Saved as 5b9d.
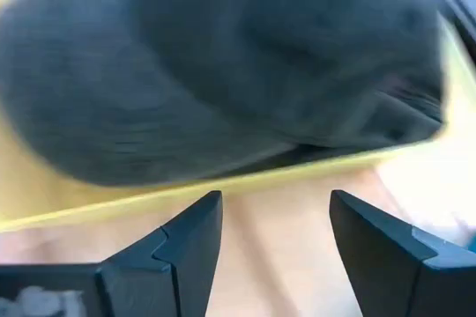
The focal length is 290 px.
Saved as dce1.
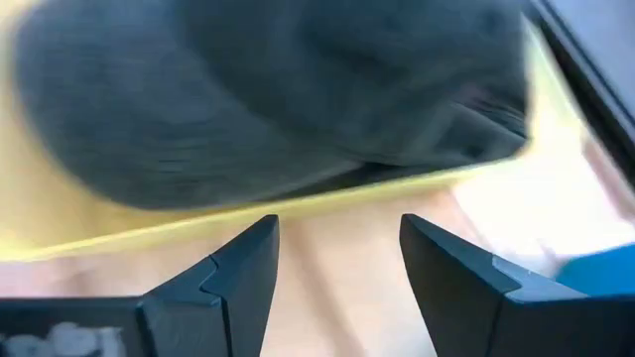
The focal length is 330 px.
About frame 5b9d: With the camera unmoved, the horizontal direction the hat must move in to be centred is right.
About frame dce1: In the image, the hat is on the left.
